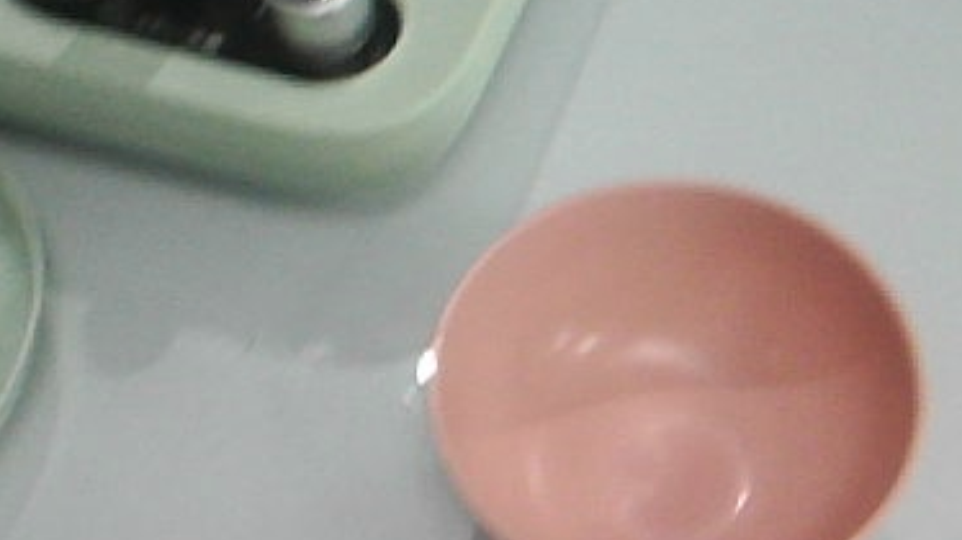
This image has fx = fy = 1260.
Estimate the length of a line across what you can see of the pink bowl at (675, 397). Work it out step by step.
Physical size ≈ 13.1 cm
Edges: (430, 397), (919, 397)
Size in pixels = 919 − 430 = 489 px
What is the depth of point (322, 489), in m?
0.39
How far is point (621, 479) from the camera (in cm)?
38.7
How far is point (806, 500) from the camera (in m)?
0.36
